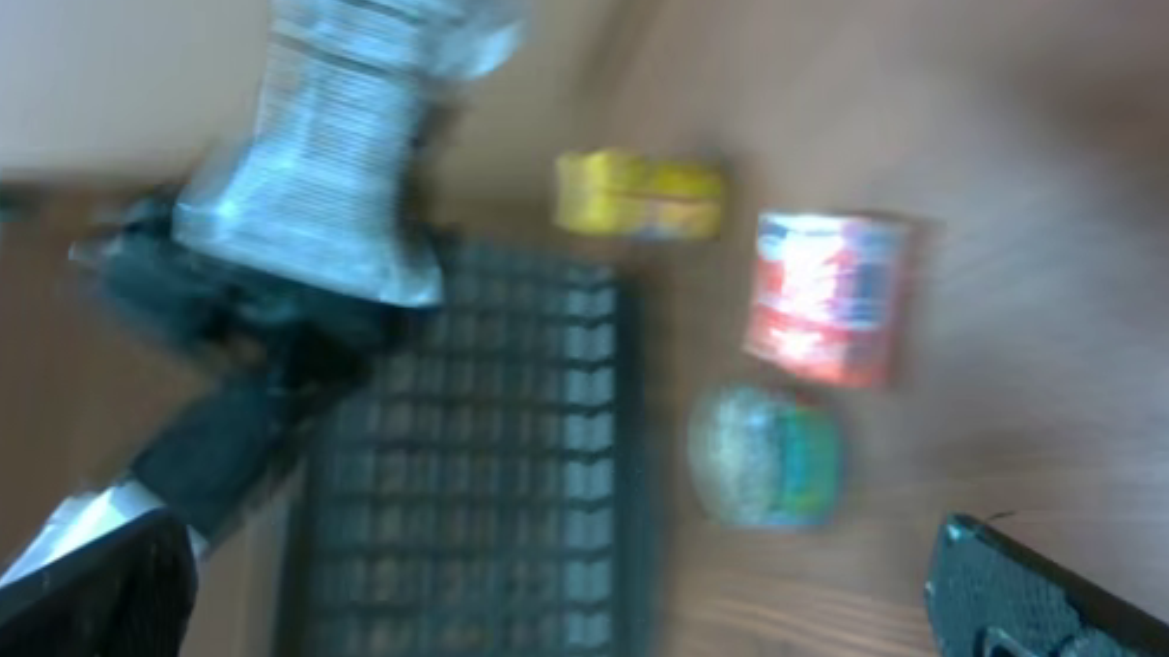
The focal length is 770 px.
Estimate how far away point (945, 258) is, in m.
0.29
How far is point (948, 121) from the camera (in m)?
0.29
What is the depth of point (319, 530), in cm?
52.1
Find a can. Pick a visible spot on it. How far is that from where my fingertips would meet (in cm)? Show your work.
Where the fingertips would meet: pixel (560, 548), depth ≈ 9.5 cm
Can: pixel (830, 272), depth ≈ 32.4 cm
Ahead = object depth − fingertip depth = 32.4 − 9.5 = 22.9 cm
Right of the fingertips ≈ 11.4 cm
Down from the fingertips ≈ -3.2 cm
Distance = √(ahead² + right² + down²) = √(22.9² + 11.4² + (-3.2)²) = 25.8 cm
